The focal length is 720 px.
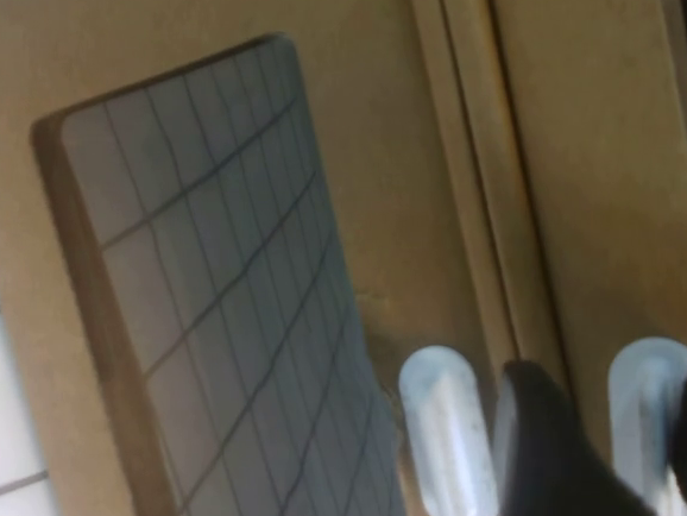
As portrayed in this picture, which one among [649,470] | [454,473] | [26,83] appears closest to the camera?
[649,470]

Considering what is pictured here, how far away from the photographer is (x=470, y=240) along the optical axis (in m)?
0.14

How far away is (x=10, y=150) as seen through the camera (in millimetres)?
195

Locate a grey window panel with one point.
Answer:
(212, 302)

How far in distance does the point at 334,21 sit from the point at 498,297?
0.07 metres

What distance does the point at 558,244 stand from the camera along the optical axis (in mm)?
132

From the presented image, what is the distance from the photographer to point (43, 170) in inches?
7.59

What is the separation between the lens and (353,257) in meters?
0.15

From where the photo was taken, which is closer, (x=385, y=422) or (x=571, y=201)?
(x=571, y=201)

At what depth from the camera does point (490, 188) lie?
0.14 m

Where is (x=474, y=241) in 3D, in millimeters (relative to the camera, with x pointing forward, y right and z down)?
(138, 25, -3)

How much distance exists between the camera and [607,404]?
132 mm

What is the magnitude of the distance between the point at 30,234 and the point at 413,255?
11.3 cm

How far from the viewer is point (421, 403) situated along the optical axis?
0.14m

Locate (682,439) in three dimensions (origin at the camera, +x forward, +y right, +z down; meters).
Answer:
(0.117, 0.055, 0.030)

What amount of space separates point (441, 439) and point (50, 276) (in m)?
0.12

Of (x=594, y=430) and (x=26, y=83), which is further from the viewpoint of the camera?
(x=26, y=83)

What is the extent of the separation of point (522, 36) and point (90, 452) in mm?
157
